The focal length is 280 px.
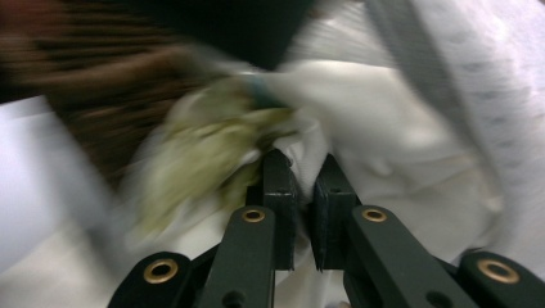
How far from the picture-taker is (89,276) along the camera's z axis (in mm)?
165

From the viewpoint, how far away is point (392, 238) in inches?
2.60

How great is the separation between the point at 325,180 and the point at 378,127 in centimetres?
3.9

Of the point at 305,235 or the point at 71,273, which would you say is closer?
the point at 305,235

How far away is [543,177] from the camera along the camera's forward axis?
15.3 centimetres

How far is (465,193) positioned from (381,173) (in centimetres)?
4.7

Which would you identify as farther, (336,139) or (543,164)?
(543,164)

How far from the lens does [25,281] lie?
0.165m

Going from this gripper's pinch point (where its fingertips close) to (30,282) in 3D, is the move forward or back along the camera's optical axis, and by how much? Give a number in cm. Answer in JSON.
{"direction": "forward", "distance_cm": 5.1}

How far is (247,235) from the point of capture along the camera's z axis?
0.067m

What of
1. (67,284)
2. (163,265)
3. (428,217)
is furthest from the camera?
(67,284)

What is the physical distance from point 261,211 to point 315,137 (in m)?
0.044

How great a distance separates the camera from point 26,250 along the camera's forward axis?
0.591 feet

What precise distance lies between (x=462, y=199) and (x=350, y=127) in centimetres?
7.4

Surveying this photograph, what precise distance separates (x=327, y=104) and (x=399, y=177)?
53mm

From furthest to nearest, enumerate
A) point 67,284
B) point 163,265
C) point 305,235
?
point 67,284 → point 305,235 → point 163,265

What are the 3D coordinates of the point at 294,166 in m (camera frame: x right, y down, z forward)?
(0.008, 0.005, 0.103)

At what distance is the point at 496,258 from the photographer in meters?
0.062

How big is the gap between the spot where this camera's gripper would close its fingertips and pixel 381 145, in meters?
0.038

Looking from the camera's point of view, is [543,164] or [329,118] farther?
[543,164]

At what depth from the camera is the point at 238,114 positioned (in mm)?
114

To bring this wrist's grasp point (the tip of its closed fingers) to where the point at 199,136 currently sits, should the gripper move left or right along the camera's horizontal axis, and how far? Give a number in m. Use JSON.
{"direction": "left", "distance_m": 0.038}

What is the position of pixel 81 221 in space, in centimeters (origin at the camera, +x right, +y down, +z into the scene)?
(-13.4, 4.8, 19.5)

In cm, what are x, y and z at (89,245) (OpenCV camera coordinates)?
(-11.8, 6.0, 18.0)

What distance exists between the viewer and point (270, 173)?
9.2cm

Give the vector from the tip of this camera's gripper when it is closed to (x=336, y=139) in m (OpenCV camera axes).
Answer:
(0.018, -0.013, 0.006)
